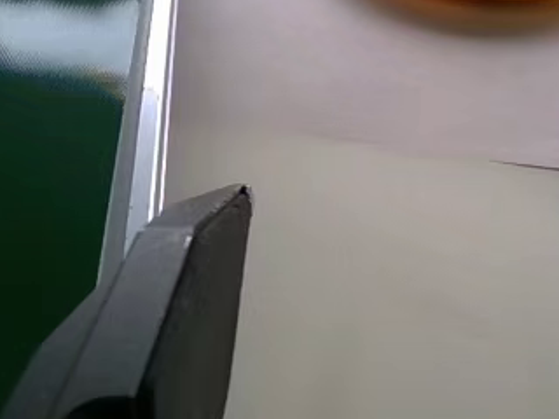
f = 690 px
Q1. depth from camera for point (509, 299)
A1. 23.2 cm

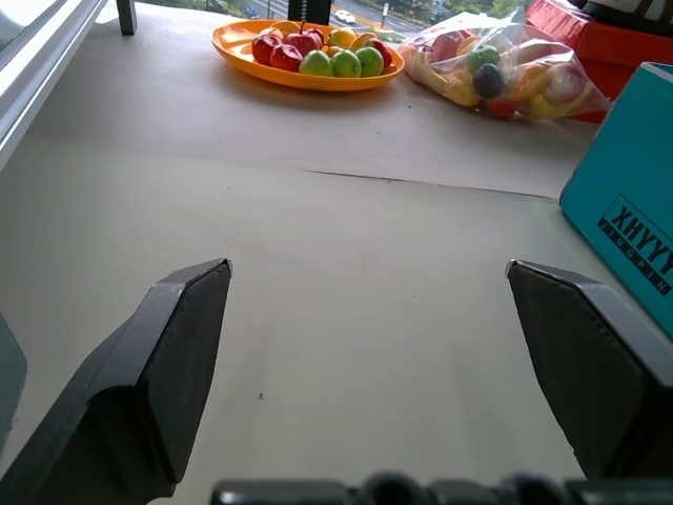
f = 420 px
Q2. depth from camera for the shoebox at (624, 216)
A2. 22.7 cm

